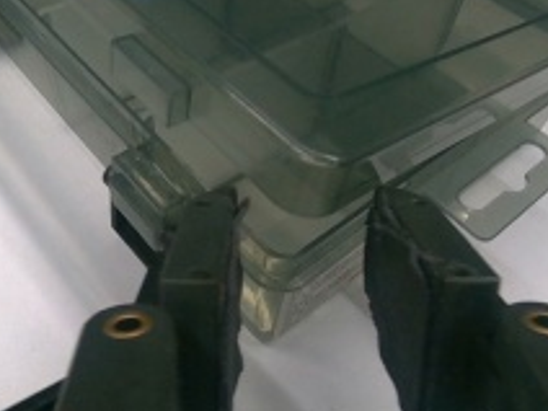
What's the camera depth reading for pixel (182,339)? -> 0.073 metres
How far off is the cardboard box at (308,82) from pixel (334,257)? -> Not in frame
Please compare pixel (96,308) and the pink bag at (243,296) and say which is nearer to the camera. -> No pink bag visible
